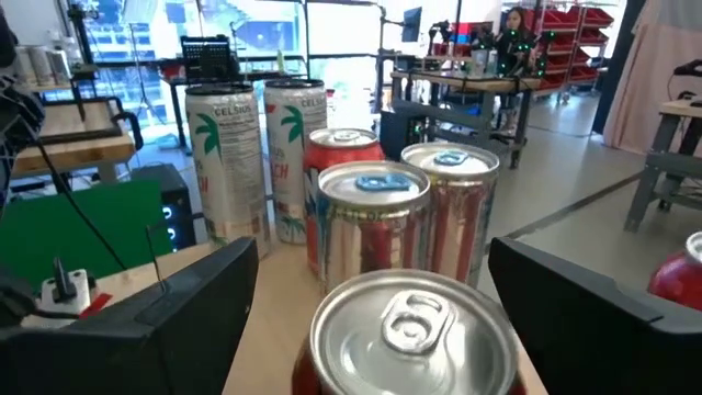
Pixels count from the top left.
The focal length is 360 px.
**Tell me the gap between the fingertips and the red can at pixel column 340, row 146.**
160 mm.

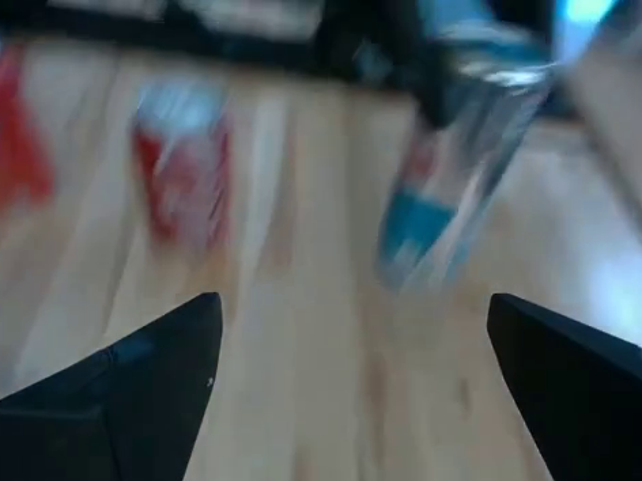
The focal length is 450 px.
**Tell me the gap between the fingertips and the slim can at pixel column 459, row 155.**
130 mm.

